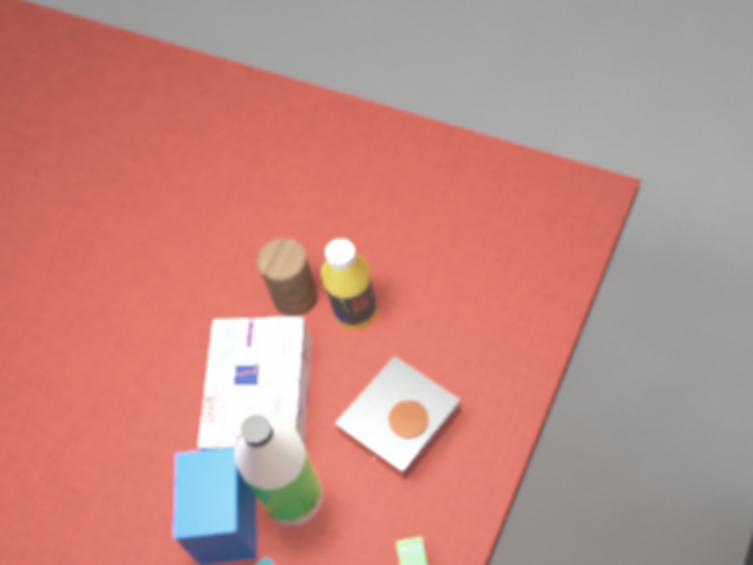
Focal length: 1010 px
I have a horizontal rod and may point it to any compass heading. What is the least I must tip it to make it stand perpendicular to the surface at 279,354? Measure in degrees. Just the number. 90
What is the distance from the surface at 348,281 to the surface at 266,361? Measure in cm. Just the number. 12.9
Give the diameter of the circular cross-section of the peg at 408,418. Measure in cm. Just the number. 4.6
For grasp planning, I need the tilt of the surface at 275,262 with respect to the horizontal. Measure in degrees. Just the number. 1
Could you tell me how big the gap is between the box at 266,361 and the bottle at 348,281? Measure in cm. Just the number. 3.8
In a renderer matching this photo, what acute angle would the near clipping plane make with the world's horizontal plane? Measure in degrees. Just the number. 33
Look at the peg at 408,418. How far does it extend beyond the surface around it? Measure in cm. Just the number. 0.7
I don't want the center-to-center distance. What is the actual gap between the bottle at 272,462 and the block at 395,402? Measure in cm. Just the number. 5.4
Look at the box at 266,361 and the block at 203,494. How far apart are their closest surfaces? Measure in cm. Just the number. 1.7
